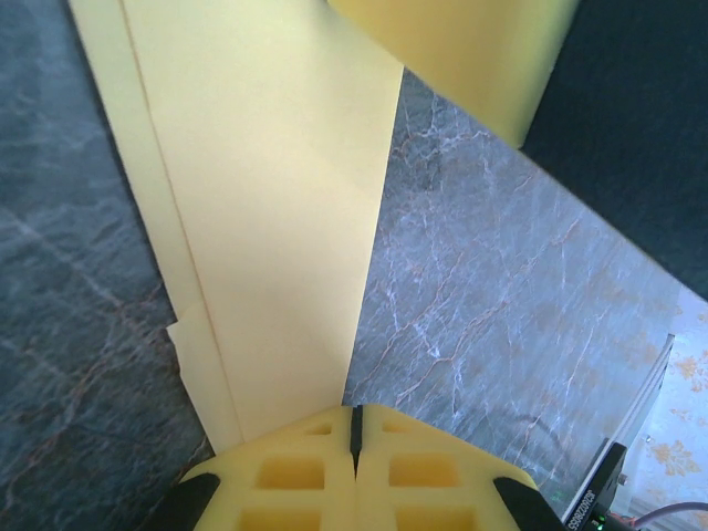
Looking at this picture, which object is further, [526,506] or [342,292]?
[342,292]

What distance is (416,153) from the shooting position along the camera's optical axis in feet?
0.29

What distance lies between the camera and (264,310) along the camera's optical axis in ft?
0.23

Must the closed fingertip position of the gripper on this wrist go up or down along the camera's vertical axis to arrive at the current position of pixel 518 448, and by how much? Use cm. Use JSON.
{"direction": "down", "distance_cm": 4.6}

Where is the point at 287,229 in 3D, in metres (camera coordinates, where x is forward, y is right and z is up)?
(0.070, -0.010, 0.006)

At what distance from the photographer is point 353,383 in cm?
9.4

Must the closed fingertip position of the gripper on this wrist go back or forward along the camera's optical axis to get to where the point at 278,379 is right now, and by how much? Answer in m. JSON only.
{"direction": "back", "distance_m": 0.017}

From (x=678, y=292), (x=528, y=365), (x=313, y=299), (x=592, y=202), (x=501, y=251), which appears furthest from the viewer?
(x=678, y=292)

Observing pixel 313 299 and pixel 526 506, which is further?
pixel 313 299

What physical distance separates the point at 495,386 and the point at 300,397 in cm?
9.4

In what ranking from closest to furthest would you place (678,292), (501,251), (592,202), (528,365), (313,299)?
(592,202) → (313,299) → (501,251) → (528,365) → (678,292)

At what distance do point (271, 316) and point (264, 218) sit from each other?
0.02 m

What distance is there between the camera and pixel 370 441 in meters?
0.07

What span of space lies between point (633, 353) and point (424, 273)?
1.076ft

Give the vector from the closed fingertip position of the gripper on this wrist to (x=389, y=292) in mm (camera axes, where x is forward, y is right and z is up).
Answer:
(1, 8, 29)

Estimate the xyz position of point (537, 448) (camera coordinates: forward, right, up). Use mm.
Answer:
(213, 93, -90)

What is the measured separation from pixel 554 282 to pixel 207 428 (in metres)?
0.14

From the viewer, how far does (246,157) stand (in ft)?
0.20

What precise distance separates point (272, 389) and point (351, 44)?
59 mm

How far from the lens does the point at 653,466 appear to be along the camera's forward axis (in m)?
0.60

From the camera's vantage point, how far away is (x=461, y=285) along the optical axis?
0.382 feet

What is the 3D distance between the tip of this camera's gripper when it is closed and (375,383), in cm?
1.1

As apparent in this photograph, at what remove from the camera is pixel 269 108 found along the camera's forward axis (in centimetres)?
6.2

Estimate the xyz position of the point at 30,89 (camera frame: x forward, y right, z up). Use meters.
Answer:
(0.043, -0.032, 0.018)

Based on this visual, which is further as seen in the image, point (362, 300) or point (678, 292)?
point (678, 292)

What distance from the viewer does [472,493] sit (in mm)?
59

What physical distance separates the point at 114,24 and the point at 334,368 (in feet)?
0.22
